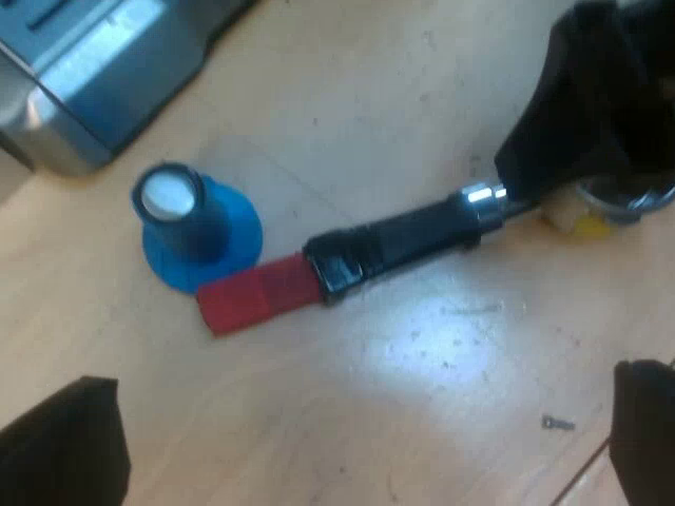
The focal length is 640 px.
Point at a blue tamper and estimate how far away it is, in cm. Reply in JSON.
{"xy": [203, 229], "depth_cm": 23.0}
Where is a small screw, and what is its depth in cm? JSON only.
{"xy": [550, 422], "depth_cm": 27.0}
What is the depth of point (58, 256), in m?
0.281
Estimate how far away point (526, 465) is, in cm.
26.7
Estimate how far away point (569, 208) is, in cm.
25.8
